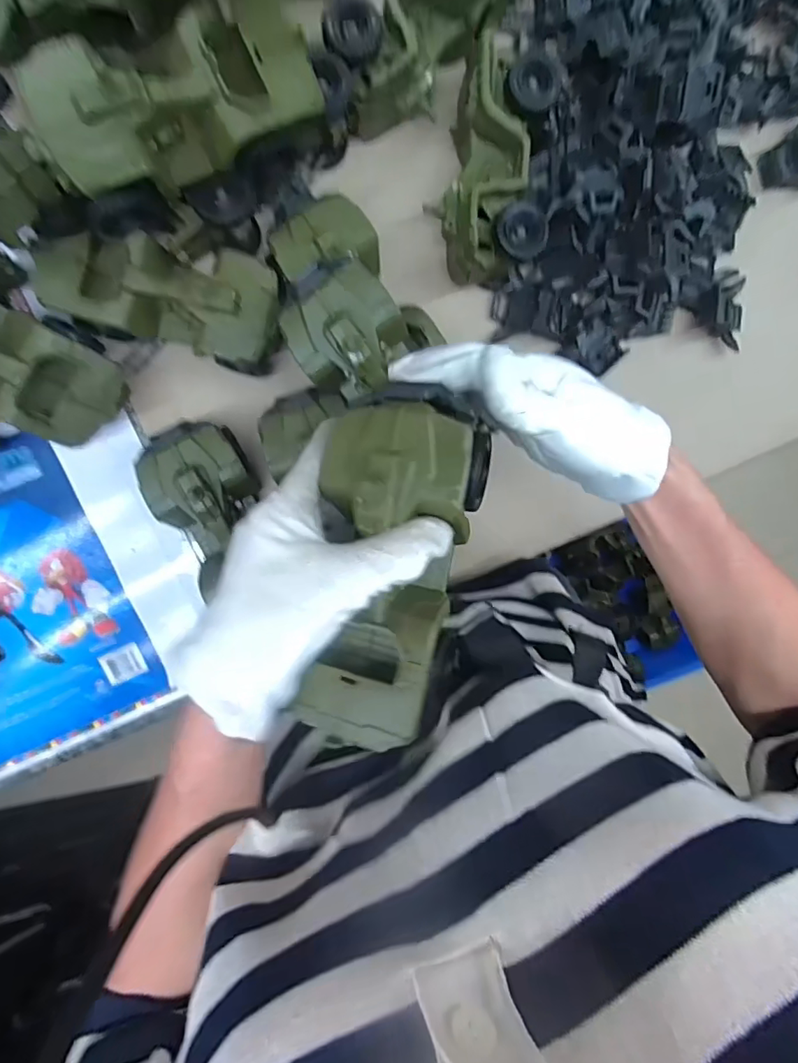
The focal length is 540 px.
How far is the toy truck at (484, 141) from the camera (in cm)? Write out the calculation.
Endpoints: (508, 40), (449, 275)
Actual size: about 20.7 cm
Size in pixels = sqrt((508 - 449)^2 + (275 - 40)^2) = 242 px
Depth = focal length * actual size / size in pixels = 540 * 20.7 / 242 = 46.2 cm
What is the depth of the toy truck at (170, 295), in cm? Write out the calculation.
Endpoints: (33, 252), (279, 327)
Actual size: about 20.2 cm
Size in pixels = sqrt((279 - 33)^2 + (327 - 252)^2) = 257 px
Depth = focal length * actual size / size in pixels = 540 * 20.2 / 257 = 42.4 cm
